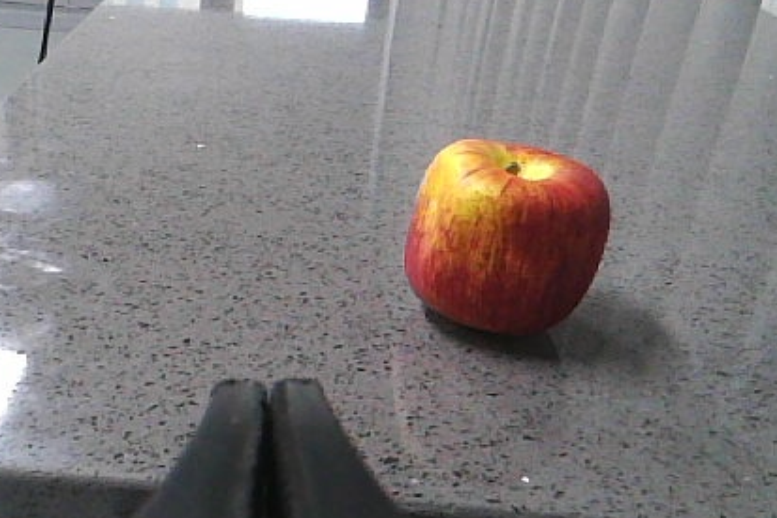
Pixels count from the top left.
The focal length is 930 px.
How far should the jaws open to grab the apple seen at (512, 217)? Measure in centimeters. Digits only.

6.7

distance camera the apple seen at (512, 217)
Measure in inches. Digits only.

12.5

